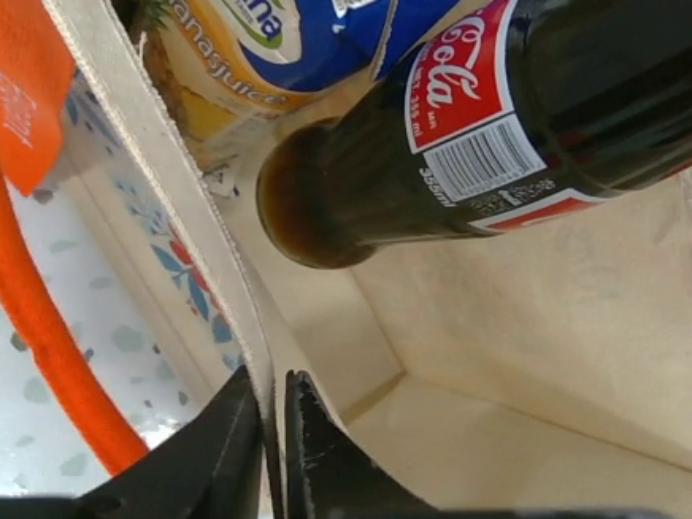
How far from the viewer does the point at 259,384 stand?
11.8cm

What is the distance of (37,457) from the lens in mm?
318

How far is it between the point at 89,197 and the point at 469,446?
238mm

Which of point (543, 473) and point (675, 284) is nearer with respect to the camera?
point (675, 284)

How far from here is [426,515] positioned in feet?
0.108

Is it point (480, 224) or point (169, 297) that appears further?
point (169, 297)

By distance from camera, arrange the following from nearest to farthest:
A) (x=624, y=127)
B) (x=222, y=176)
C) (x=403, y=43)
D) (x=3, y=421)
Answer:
(x=624, y=127), (x=403, y=43), (x=3, y=421), (x=222, y=176)

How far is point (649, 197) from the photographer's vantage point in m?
0.210

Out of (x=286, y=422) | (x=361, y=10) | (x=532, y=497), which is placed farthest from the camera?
(x=532, y=497)

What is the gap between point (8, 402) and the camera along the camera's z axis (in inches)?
12.34

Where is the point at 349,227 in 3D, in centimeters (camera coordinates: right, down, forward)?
(0.1, -1.1, 22.0)

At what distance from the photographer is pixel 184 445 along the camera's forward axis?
0.304 ft

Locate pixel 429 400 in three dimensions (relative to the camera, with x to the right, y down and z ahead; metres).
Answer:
(0.047, 0.081, 0.356)

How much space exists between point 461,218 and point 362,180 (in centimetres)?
3.8

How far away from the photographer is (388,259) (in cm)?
35.7

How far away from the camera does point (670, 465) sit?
25.3cm

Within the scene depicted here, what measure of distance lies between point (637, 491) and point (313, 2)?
218 mm

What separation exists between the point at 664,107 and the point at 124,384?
11.86 inches

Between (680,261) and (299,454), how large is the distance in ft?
0.559

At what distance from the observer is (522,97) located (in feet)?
0.461

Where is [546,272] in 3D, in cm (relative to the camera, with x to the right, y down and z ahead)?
(8.3, 0.5, 26.1)

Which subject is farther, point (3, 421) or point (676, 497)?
point (3, 421)

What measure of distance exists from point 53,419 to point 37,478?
0.105 feet
